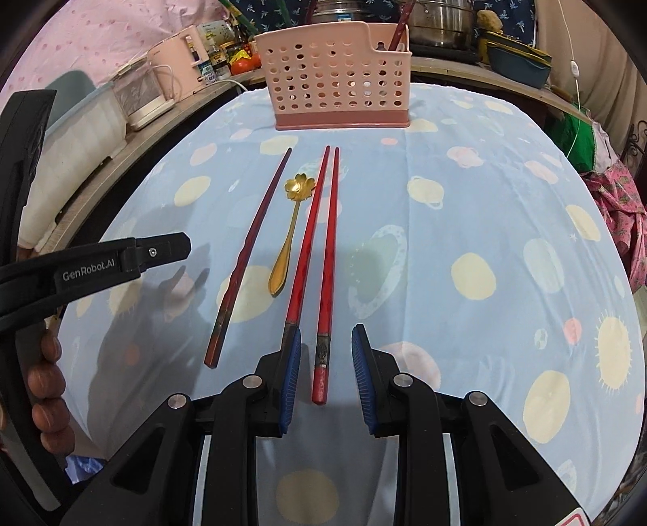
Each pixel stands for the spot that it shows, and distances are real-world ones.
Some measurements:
Can you measure the point at (290,172) to the point at (394,267)? 14.8 centimetres
How much farther into the scene does the point at (290,172) lie than the point at (437,265)? 8.2 centimetres
closer one? the point at (394,267) / the point at (334,372) the point at (334,372)
Report the point-to-point distance between the point at (337,404) and the point at (461,388). 6.9 centimetres
Estimate depth: the point at (461,388). 11.3 centimetres
What is the distance between the camera and the point at (337,404)? 12.1 centimetres
dist the point at (282,193) to the point at (334,372)? 16.3 centimetres
